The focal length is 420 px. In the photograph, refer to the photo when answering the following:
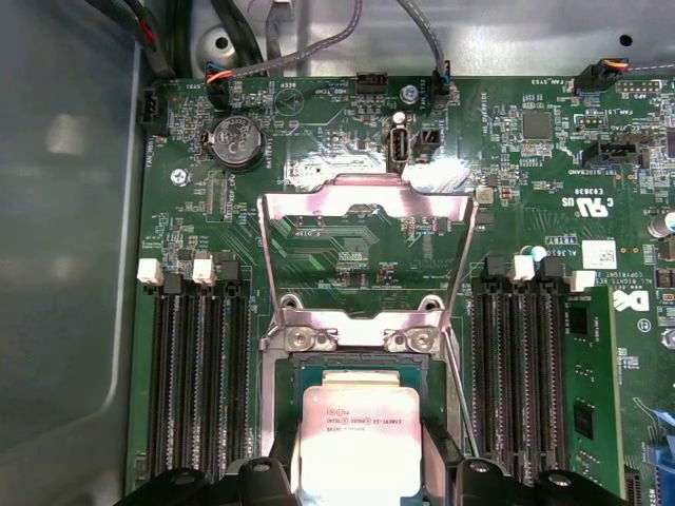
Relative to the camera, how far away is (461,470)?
3.93 inches

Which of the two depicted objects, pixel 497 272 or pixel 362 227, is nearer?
pixel 497 272

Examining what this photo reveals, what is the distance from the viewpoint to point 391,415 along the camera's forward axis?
0.148 meters

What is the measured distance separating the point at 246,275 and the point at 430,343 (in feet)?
0.251

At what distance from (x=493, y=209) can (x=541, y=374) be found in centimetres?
6.6

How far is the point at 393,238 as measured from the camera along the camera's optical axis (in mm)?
167

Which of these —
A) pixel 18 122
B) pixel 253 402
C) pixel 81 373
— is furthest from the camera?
pixel 253 402

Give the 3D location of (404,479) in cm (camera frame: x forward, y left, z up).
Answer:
(14.4, -2.3, -7.7)

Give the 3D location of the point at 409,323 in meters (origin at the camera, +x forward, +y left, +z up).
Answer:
(0.159, -0.027, -0.025)

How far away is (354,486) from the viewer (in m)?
0.144

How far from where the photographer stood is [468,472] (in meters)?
0.098

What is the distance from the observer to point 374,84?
0.562ft

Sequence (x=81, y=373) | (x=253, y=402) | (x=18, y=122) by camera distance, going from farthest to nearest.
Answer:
(x=253, y=402), (x=81, y=373), (x=18, y=122)

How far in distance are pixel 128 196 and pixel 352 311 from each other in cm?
10.1

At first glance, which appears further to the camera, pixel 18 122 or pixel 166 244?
pixel 166 244

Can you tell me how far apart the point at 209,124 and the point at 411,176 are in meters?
0.087

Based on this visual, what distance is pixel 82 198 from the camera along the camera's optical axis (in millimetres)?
139

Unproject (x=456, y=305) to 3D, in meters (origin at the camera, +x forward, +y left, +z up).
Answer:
(0.163, -0.046, -0.018)

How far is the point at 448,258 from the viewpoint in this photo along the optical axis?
0.542 ft

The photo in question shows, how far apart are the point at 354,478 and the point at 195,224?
0.114m

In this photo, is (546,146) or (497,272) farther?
(546,146)

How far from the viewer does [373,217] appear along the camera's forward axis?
0.168 metres

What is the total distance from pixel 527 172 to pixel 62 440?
0.630 feet
